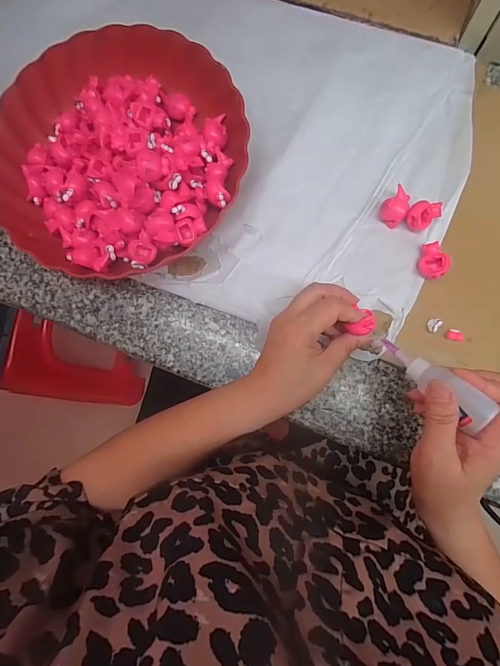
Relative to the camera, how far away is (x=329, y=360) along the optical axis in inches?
11.55

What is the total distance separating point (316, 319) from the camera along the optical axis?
27.3 centimetres

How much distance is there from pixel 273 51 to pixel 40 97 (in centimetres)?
24.1

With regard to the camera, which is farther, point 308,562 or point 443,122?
point 443,122

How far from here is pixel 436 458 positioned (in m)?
0.240

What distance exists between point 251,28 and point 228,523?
0.463 metres

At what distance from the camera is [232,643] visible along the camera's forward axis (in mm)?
152

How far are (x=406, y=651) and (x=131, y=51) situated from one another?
516mm

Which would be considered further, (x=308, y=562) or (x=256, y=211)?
(x=256, y=211)

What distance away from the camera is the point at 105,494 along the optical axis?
300 mm

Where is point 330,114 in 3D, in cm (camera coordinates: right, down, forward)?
(8.3, -22.3, 36.0)

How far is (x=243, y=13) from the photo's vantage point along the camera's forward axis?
0.379 m

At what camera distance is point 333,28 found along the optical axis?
36.7 cm

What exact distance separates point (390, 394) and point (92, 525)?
0.266 m

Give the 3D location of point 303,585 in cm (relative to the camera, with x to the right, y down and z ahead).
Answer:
(2.9, 13.6, 19.5)

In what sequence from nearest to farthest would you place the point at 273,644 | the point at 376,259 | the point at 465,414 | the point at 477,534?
the point at 273,644 < the point at 465,414 < the point at 477,534 < the point at 376,259

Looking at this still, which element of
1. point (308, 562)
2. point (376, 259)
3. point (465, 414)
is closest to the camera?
point (308, 562)

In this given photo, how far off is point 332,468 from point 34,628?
33.2cm

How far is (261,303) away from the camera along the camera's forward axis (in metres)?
0.345

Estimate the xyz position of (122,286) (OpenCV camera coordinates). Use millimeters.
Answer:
(-129, -48, 372)

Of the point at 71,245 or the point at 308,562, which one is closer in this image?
the point at 308,562

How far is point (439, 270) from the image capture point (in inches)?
12.53

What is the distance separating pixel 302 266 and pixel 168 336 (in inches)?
5.89
